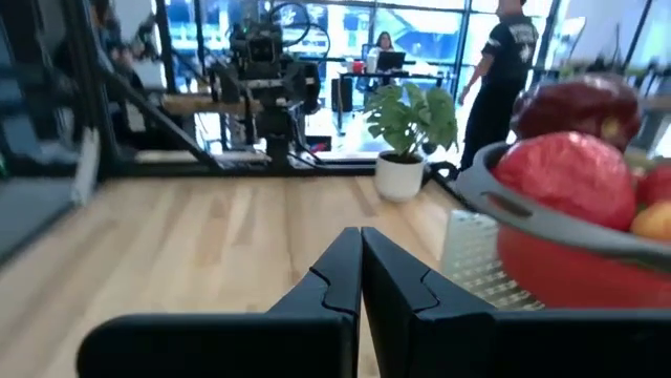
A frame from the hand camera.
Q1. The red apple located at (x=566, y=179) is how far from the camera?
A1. 0.19 metres.

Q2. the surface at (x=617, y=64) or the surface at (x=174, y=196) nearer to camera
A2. The surface at (x=174, y=196).

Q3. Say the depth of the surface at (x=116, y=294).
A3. 0.41 metres.

